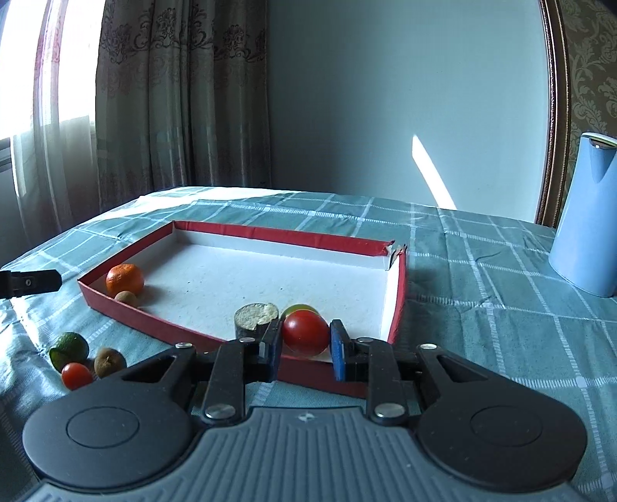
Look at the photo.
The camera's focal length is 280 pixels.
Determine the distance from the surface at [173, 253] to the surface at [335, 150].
Taking depth into account, the surface at [173, 253] and the surface at [335, 150] are 98.0cm apart.

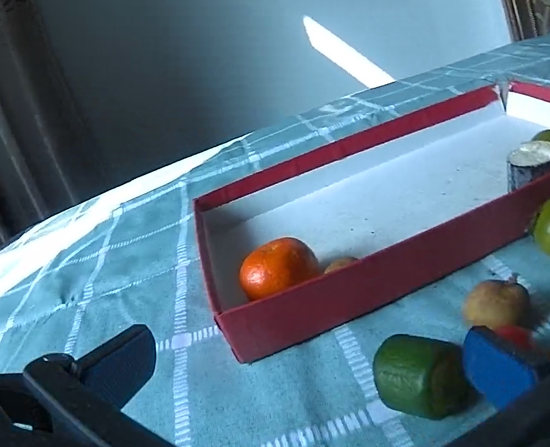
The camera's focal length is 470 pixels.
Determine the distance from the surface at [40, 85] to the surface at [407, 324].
Taking depth into account, the surface at [40, 85] and the surface at [407, 324] are 128.4cm apart.

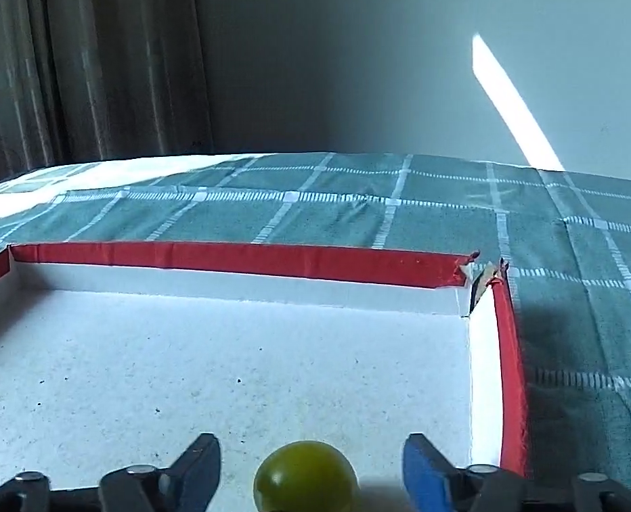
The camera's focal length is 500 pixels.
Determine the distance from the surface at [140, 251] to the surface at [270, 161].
Taking depth into account, the surface at [140, 251] and the surface at [270, 161] are 29.9cm apart.

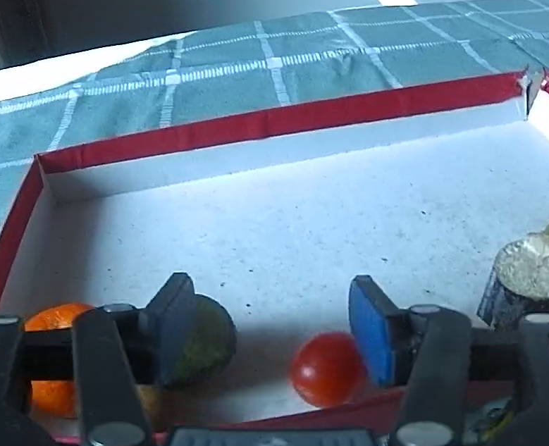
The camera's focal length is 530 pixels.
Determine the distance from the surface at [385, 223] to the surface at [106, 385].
Taking depth into account, the surface at [385, 223] and the surface at [106, 385] are 19.6cm apart.

